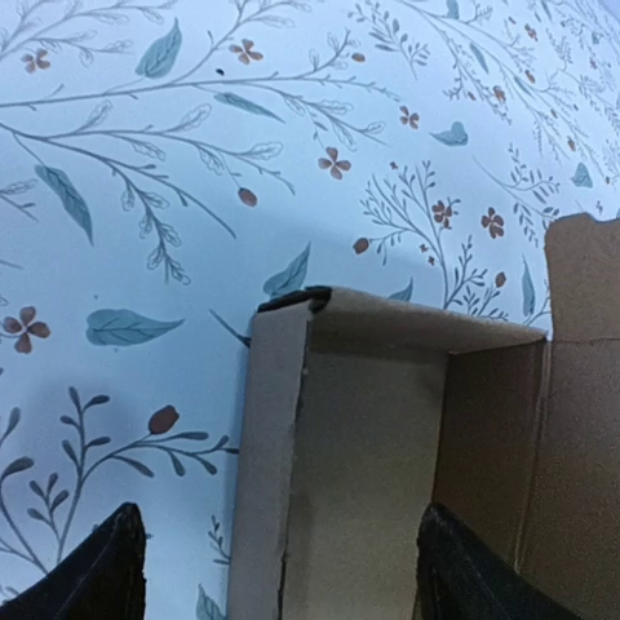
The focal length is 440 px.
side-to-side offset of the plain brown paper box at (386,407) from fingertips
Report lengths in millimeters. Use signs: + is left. -41
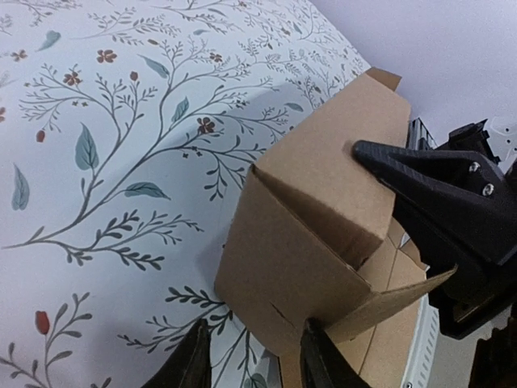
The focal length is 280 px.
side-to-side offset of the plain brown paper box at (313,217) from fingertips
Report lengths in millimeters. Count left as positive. -17
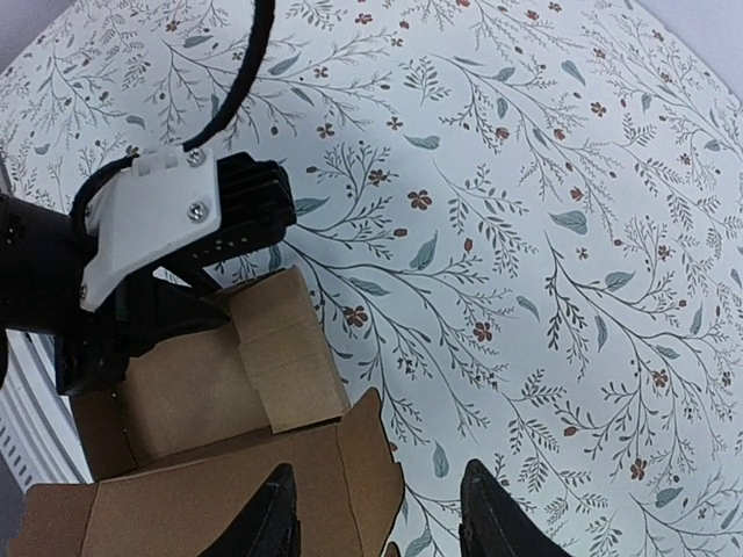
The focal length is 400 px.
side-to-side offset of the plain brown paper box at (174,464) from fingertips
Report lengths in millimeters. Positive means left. 120
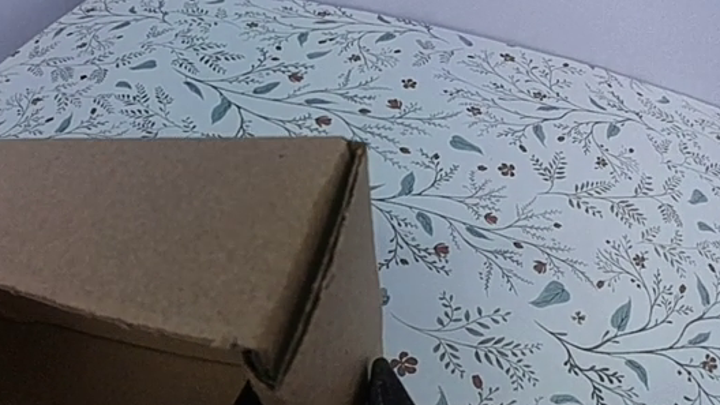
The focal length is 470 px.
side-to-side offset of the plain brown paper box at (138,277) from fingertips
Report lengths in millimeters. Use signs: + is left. 25
